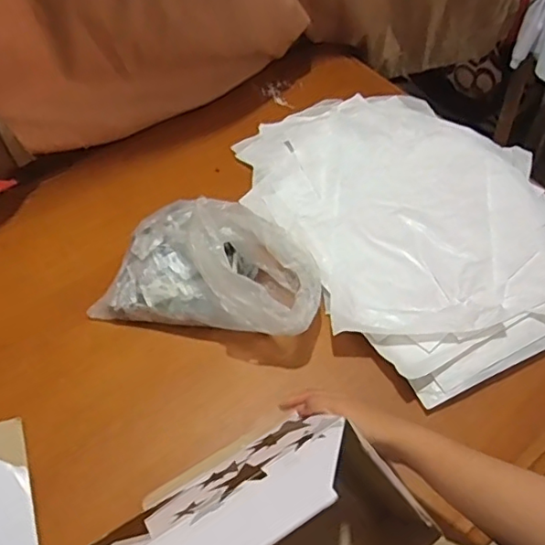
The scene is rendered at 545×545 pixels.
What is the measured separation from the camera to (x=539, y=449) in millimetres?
604

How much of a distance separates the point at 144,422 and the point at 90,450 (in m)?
0.064

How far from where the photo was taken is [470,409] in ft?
2.041

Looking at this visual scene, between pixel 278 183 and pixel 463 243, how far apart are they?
0.274 meters

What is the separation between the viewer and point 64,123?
849 mm

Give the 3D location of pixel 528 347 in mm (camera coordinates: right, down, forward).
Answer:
(314, 93, 656)

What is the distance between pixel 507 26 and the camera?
46.86 inches

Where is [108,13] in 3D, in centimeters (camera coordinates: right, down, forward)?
(-20.5, -32.6, 77.7)

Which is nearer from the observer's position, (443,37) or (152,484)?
(152,484)

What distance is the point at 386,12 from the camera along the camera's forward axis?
104.2cm

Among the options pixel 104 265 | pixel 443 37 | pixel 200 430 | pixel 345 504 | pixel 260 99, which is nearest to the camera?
pixel 345 504

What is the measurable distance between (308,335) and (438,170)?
13.25 inches

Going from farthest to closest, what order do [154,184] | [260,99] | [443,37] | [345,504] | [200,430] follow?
[443,37] > [260,99] > [154,184] > [200,430] > [345,504]

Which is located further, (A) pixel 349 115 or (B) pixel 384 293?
(A) pixel 349 115

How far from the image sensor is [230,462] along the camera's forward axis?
0.511 metres

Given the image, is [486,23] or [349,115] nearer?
[349,115]

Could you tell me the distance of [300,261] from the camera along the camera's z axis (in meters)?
0.717

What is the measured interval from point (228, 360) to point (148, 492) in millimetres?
175

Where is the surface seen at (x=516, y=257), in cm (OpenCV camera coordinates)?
(32.7, -1.9, 73.1)

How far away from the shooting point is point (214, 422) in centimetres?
65.0

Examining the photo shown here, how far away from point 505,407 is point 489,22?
2.880 ft

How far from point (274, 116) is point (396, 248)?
0.349 metres

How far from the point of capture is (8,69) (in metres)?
0.767
